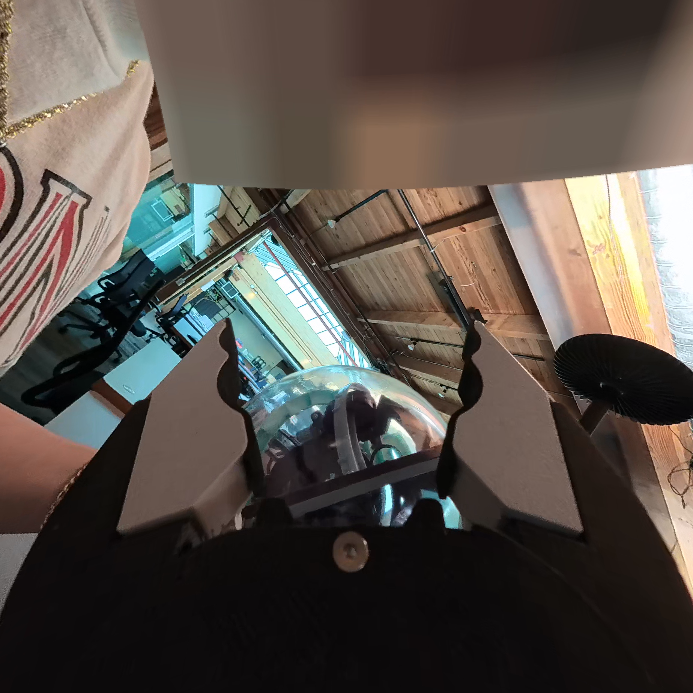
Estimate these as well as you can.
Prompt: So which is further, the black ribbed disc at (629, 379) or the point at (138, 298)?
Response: That's the point at (138, 298).

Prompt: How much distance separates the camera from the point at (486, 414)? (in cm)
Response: Estimated at 8.0cm.

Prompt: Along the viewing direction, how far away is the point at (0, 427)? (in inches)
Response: Maybe 9.0in.

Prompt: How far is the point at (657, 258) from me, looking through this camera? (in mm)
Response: The depth is 1380mm.

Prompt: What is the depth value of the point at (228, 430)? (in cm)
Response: Looks like 7.6cm.

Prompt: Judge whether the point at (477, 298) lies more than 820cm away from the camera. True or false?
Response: false

